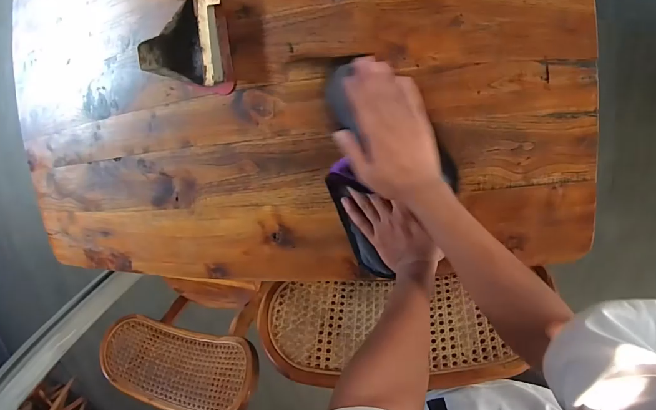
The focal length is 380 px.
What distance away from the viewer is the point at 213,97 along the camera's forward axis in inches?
21.07

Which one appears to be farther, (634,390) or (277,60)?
(277,60)

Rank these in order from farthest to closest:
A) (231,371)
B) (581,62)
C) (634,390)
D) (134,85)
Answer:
(231,371) > (134,85) > (581,62) > (634,390)

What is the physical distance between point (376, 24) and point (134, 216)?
54.2 centimetres

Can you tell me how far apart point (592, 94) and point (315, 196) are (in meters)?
0.41

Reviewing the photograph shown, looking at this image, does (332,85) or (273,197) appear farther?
(273,197)

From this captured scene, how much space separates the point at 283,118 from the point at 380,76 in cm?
15.1

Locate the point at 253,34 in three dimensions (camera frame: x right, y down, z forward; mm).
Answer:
(-114, -226, 484)

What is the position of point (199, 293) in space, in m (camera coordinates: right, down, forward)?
(-0.393, 0.264, 1.081)

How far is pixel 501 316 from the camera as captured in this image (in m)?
0.37

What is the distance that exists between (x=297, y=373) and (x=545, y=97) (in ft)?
1.83

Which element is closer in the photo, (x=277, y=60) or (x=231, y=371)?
(x=277, y=60)

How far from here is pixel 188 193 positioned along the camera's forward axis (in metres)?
0.61

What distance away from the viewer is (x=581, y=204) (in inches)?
18.08

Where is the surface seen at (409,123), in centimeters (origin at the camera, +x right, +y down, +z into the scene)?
(9.8, -10.0, 45.1)

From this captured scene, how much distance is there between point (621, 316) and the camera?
26.1 centimetres

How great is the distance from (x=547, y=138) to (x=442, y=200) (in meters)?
0.17

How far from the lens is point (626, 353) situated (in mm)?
217

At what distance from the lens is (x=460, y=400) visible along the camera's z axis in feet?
1.68

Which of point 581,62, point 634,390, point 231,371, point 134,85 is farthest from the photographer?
point 231,371

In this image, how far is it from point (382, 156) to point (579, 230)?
0.32 metres

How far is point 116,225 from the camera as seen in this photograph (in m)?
0.67

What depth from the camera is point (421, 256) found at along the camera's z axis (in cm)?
50.8
